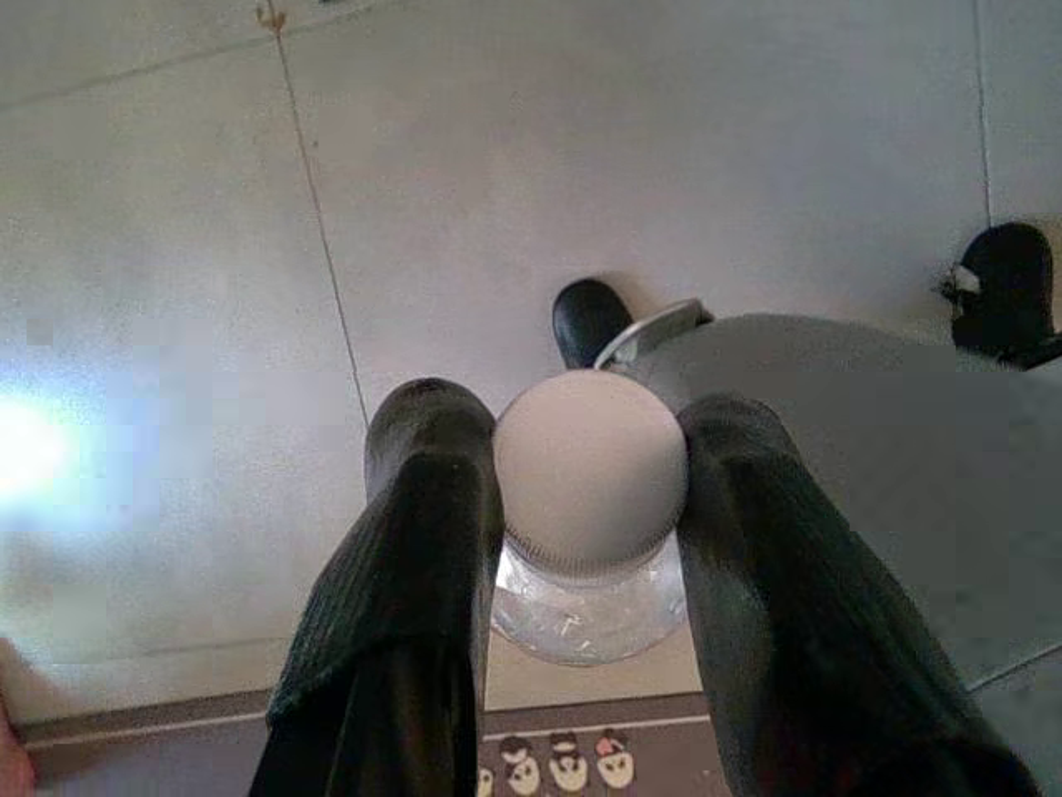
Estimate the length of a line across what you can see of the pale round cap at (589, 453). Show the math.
Actual size: about 2.7 cm
Edge pixels: (576, 370), (609, 570)
Size in the image = sqrt((609 - 576)^2 + (570 - 370)^2) = 203 px
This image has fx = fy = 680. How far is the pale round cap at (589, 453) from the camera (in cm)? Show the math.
Depth = focal length * actual size / size in the image = 680 * 2.7 / 203 = 9.0 cm
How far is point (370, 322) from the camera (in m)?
0.66
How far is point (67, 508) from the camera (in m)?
0.74
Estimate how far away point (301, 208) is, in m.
0.64
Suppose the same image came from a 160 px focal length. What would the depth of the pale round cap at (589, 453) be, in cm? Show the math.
Depth = focal length * actual size / size in the image = 160 * 2.7 / 203 = 2.1 cm
